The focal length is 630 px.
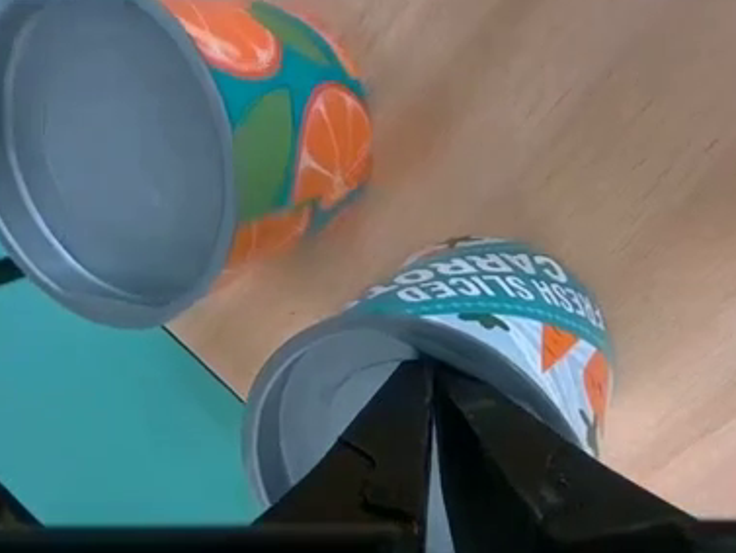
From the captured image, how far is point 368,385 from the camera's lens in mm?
120

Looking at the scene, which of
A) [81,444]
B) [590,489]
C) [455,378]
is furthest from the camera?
[81,444]

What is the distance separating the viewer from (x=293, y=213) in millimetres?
126

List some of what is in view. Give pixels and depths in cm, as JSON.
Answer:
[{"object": "carrot can", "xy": [496, 340], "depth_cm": 10.3}, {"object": "orange-slice can", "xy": [157, 145], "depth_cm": 11.8}]

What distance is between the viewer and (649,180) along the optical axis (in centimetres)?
13.4

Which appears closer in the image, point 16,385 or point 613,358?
point 613,358

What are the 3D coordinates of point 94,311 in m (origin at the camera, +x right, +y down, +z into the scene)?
(-0.054, 0.007, 0.128)

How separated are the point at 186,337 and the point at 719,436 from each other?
146 mm

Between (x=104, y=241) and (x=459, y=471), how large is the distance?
0.279 feet

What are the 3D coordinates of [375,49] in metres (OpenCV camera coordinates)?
(0.002, -0.052, 0.148)

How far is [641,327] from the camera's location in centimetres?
14.4

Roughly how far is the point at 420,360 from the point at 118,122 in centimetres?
7.1

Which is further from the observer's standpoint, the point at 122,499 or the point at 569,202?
the point at 122,499

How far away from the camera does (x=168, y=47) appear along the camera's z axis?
4.28 inches

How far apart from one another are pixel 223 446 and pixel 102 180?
163mm

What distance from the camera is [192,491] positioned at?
27.8cm

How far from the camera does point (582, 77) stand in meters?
0.133

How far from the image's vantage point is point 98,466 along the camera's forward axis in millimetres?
297
